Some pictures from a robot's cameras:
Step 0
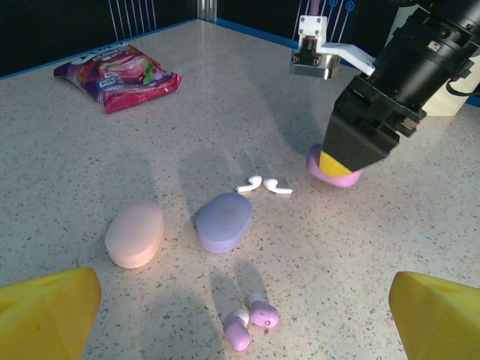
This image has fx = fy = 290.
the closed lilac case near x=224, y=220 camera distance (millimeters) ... 251
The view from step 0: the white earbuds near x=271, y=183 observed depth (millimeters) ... 313
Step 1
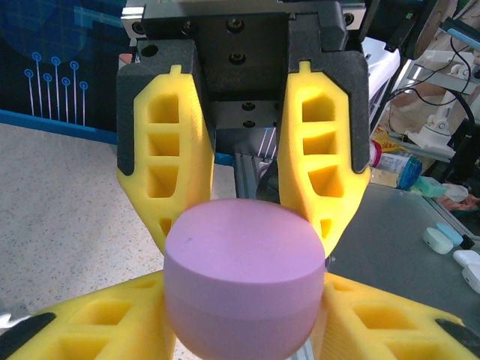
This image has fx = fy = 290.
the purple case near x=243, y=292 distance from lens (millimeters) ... 59
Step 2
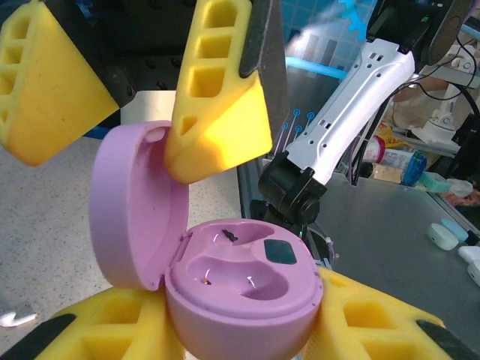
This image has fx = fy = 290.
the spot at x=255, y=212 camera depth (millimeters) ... 532
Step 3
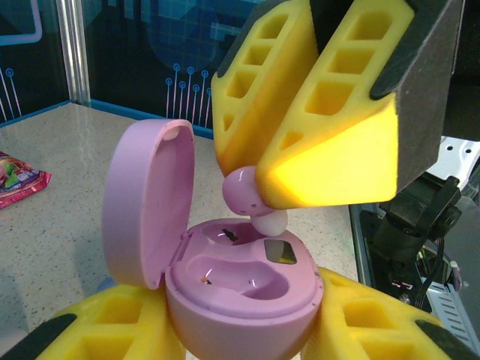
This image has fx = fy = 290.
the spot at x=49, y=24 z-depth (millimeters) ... 672
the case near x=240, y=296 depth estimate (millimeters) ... 60
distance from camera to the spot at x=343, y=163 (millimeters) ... 72
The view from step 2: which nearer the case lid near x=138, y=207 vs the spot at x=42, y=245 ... case lid near x=138, y=207
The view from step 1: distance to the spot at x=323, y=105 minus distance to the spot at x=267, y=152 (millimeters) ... -651
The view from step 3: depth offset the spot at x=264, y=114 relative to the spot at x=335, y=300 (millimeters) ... 28
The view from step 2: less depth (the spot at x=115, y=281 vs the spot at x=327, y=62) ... spot at x=115, y=281
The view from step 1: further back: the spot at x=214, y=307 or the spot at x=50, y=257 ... spot at x=50, y=257
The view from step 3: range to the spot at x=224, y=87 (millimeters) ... 101
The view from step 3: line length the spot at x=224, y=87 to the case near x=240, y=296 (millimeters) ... 70
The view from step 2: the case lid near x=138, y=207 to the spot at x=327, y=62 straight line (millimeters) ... 668
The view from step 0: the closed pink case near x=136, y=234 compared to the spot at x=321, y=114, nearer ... closed pink case near x=136, y=234
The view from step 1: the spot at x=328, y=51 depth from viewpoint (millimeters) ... 94
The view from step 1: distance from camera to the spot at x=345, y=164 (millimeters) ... 91
